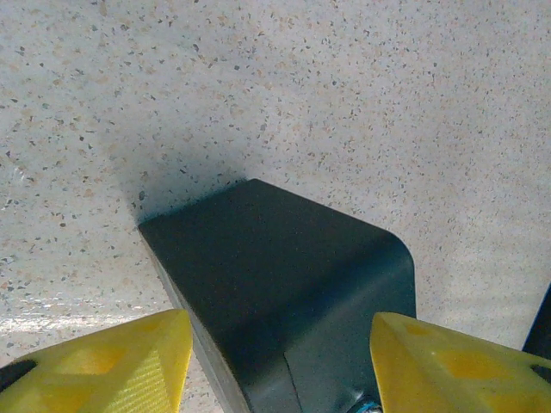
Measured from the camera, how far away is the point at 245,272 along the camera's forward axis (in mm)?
121

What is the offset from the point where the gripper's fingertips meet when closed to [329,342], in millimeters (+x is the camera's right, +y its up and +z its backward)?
(16, -9, -14)

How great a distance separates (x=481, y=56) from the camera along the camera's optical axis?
0.31 meters

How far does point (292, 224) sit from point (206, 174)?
8.1cm

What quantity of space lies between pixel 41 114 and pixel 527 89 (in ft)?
1.48

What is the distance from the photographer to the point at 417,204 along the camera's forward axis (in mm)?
321

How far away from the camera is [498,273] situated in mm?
464

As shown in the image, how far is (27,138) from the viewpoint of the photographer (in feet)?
0.50

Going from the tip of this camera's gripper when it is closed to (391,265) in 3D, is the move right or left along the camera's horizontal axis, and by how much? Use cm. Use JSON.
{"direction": "right", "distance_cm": 4.0}

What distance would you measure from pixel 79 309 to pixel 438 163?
0.32 m

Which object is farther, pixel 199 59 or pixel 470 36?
pixel 470 36

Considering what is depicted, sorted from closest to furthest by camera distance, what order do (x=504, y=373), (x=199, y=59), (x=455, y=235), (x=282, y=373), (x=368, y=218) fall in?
(x=504, y=373)
(x=282, y=373)
(x=199, y=59)
(x=368, y=218)
(x=455, y=235)

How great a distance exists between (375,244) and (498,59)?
31.5 centimetres

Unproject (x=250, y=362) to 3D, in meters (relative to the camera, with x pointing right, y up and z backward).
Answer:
(-0.007, -0.044, -0.094)

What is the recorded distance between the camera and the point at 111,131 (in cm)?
17.1

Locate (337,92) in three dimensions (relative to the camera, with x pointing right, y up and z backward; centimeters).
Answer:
(4.4, 8.0, -23.7)

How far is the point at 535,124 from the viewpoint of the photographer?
1.312ft

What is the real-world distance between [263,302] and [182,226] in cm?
8.1

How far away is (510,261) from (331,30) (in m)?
0.44

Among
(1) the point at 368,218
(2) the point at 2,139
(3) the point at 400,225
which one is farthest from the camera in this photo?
(3) the point at 400,225

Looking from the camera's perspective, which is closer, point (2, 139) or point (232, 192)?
point (2, 139)

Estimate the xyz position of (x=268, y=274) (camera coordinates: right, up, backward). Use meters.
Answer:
(-0.003, -0.024, -0.118)

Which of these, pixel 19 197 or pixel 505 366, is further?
pixel 19 197

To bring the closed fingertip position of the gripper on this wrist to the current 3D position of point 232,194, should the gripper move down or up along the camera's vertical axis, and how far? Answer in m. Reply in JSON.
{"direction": "up", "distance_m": 0.041}

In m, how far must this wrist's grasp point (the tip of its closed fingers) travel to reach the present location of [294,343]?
0.01

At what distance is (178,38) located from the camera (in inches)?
6.88

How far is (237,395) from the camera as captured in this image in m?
0.10
